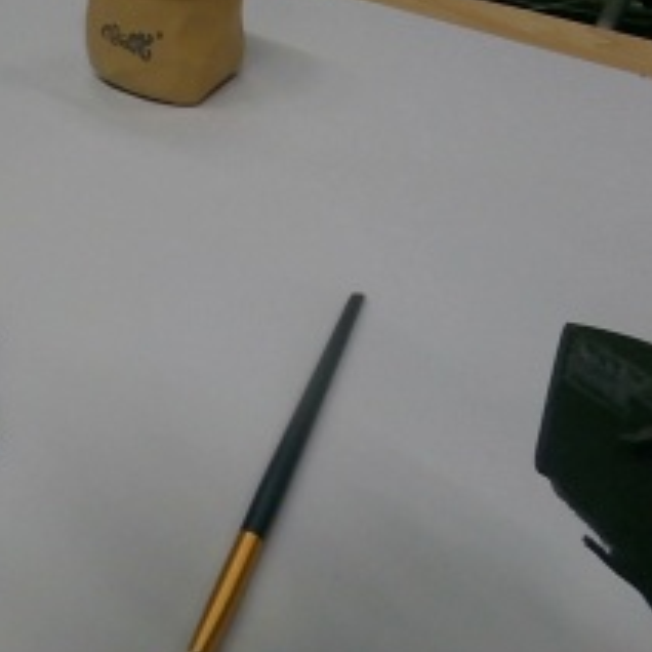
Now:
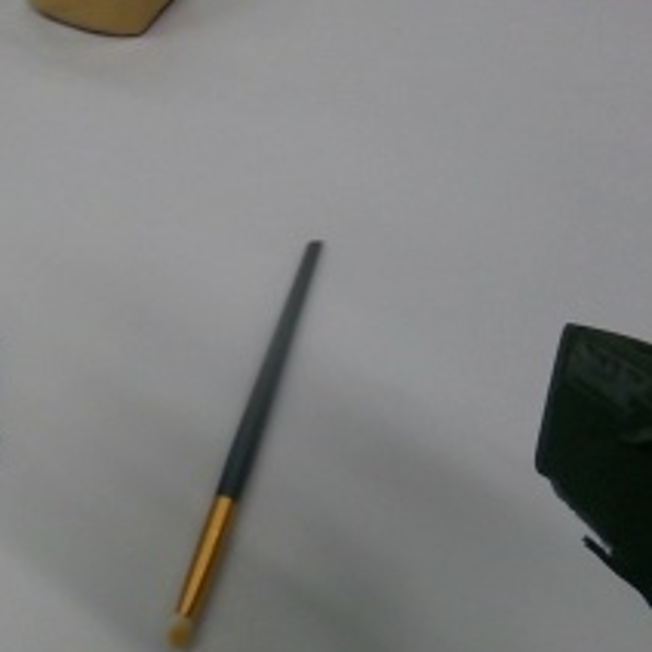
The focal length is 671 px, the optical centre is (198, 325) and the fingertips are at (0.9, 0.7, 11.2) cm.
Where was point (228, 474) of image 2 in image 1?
[256, 509]
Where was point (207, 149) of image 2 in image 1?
[253, 204]
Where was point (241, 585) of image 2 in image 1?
[261, 627]
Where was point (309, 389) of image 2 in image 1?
[343, 431]
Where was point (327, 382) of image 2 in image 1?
[359, 422]
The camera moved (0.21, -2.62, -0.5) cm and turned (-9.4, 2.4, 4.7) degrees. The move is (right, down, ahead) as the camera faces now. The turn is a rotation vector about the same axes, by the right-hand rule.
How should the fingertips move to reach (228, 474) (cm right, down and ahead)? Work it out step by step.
Match in image 1: (256, 509)
Lens distortion: small
With the camera's turn undone = (256, 509) rotated by (9.4, -2.4, -4.7) degrees = (236, 390)
Shift in y = 390 - 474 = -84 px
Pixels from centre = 390 - 325 = 65 px
Depth = (focal length × move down - pixels from centre × move ahead) / shift = (671 × (-2.62) - 65 × (-0.5)) / (-84) = (-1758.02 - (-32.5)) / (-84) = -1725.52 / (-84) = 20.5 cm
Right of the camera = (x - centre x) × depth / focal length = (228 - 198) × 20.5 / 671 = 0.9 cm
Down from the camera = (y - centre y) × depth / focal length = (474 - 325) × 20.5 / 671 = 4.6 cm
Offset = (right, down, depth) - fingertips = (0.9, 4.6, 20.5) - (0.9, 0.7, 11.2) = (0.0, 3.9, 9.3) cm
If I closed now, would that point be between the fingertips? no
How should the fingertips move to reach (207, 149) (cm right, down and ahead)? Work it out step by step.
Match in image 1: (253, 204)
Lens distortion: small
With the camera's turn undone = (253, 204) rotated by (9.4, -2.4, -4.7) degrees = (211, 83)
Shift in y = 83 - 149 = -66 px
Pixels from centre = 83 - 325 = -242 px
Depth = (focal length × move down - pixels from centre × move ahead) / shift = (671 × (-2.62) - (-242) × (-0.5)) / (-66) = (-1758.02 - 121) / (-66) = -1879.02 / (-66) = 28.5 cm
Right of the camera = (x - centre x) × depth / focal length = (207 - 198) × 28.5 / 671 = 0.4 cm
Down from the camera = (y - centre y) × depth / focal length = (149 - 325) × 28.5 / 671 = -7.5 cm
Offset = (right, down, depth) - fingertips = (0.4, -7.5, 28.5) - (0.9, 0.7, 11.2) = (-0.5, -8.2, 17.3) cm
If I closed now, would that point be between the fingertips? no
